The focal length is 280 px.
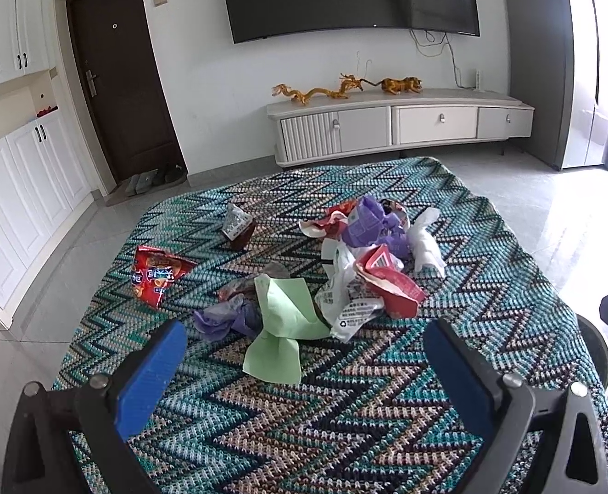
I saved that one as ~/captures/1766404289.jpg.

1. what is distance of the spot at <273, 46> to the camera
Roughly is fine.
1.3m
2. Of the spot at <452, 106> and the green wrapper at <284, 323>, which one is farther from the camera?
The spot at <452, 106>
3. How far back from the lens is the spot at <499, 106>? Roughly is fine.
1.3m
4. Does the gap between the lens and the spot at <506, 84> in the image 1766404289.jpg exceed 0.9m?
Yes
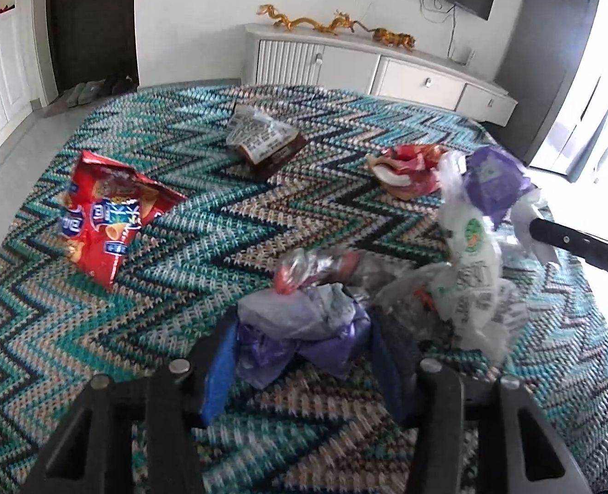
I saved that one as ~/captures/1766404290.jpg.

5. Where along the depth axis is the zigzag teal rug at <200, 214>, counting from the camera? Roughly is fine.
0.2m
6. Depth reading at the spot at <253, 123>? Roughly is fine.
0.2m
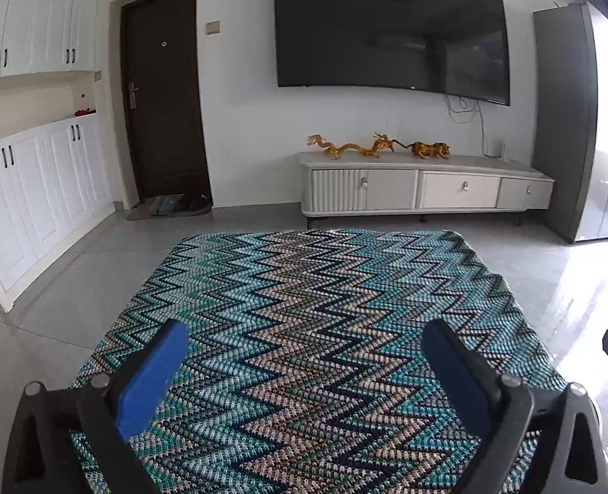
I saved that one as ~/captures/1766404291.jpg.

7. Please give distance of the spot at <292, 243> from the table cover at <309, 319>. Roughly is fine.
0.2m
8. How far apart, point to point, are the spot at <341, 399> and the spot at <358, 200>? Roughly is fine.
1.3m
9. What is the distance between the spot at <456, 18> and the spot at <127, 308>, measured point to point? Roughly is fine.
2.1m
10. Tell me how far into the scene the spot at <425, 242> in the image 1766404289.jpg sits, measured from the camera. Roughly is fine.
0.3m
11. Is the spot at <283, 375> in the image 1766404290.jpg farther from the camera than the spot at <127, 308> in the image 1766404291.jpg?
No
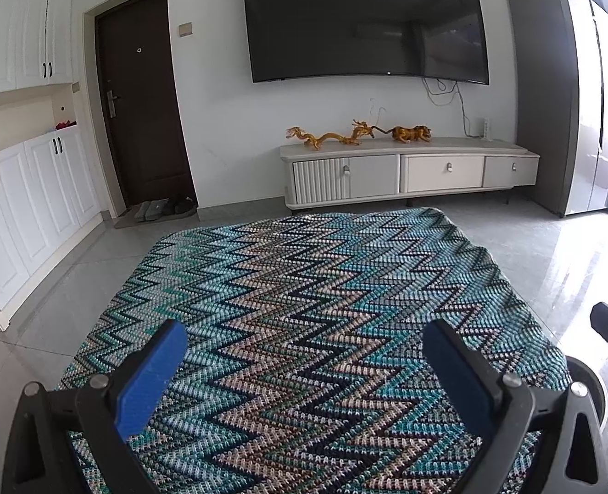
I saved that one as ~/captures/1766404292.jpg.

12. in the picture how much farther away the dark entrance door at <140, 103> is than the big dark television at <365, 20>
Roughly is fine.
0.6m
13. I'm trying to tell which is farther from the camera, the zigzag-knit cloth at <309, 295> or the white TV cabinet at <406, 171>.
The white TV cabinet
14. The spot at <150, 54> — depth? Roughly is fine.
1.7m
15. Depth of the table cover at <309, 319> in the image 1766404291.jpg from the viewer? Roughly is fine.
0.4m
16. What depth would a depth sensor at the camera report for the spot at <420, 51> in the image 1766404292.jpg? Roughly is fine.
1.3m
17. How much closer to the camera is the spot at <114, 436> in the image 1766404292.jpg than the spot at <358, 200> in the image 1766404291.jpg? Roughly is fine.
1.4m
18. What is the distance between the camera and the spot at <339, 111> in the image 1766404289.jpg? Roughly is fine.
1.3m
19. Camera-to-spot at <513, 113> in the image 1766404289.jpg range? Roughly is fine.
1.3m
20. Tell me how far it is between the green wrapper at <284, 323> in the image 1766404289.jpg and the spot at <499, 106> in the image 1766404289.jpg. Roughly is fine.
1.9m
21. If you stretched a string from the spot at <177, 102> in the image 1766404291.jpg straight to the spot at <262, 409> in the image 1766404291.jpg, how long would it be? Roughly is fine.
2.4m
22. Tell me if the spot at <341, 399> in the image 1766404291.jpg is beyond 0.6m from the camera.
No
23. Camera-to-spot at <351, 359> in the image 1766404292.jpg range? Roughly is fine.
0.3m
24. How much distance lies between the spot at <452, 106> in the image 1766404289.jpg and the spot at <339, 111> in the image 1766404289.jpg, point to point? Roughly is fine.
0.7m
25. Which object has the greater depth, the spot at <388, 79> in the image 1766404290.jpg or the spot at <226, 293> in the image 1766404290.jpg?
The spot at <388, 79> in the image 1766404290.jpg
